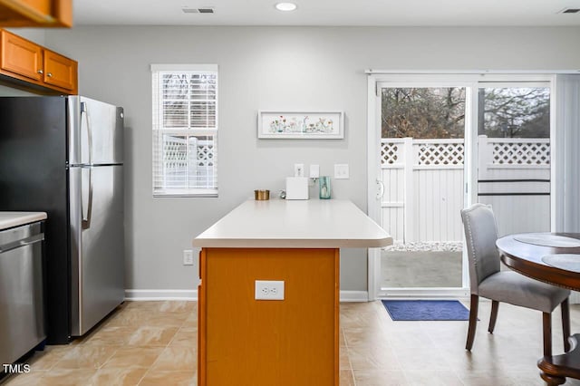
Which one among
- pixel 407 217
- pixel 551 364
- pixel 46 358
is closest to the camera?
pixel 551 364

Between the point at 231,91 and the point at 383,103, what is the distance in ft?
4.47

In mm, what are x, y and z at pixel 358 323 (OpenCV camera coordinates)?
(519, 987, 3506)

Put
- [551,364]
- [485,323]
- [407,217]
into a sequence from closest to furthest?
[551,364] → [485,323] → [407,217]

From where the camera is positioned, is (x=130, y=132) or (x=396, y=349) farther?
(x=130, y=132)

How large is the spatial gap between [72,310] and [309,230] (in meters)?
1.97

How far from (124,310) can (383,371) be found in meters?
2.23

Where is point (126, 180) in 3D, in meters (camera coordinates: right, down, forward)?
(-1.45, -0.11, 4.08)

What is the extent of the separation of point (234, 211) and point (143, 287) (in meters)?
1.75

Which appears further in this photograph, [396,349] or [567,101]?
[567,101]

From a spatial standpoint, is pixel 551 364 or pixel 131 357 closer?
pixel 551 364

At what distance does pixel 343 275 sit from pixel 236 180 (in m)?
1.26

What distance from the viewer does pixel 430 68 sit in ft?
13.2

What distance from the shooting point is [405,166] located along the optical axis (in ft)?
14.4

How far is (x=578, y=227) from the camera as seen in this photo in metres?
4.02

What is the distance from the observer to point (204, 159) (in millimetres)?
4090

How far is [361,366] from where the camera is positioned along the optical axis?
9.00 feet

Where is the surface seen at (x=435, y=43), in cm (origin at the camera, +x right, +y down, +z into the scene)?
(126, -129, 401)

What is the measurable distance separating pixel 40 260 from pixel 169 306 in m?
1.26

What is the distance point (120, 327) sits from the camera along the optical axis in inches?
135

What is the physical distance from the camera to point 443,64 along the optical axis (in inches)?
158

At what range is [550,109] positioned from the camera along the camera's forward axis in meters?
4.08

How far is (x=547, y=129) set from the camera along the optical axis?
13.4 feet
